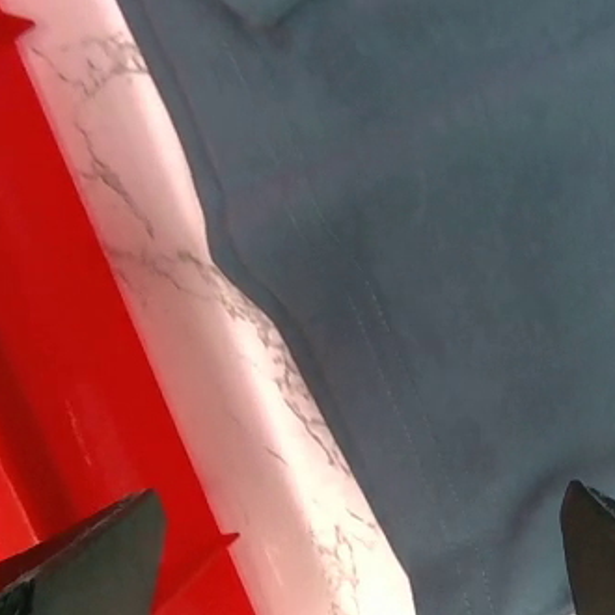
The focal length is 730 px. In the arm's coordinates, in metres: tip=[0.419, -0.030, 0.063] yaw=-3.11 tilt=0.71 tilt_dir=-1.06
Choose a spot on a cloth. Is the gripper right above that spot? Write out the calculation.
Cloth: pixel (602, 226)
Going straight down, the gripper lands at: (427, 441)
Error right in the image ≈ 0.041 m
Error up in the image ≈ 0.055 m
Image right, in the arm's axes = (cos(yaw), sin(yaw)) = (cos(-3.11), sin(-3.11)) = (-1.000, -0.032)
Image up, in the arm's axes = (-sin(yaw), cos(yaw)) = (0.032, -1.000)
Move = error right * image right + error up * image up = 0.041 * (-1.000, -0.032) + 0.055 * (0.032, -1.000) = (-0.039, -0.056) m
New position = tip + move = (0.419, -0.030) + (-0.039, -0.056) = (0.380, -0.086) m
Distance to move = sqrt((-0.039)^2 + (-0.056)^2) = 0.068 m
Lined up (within 0.02 m)? 0.068 >= 0.02, so no
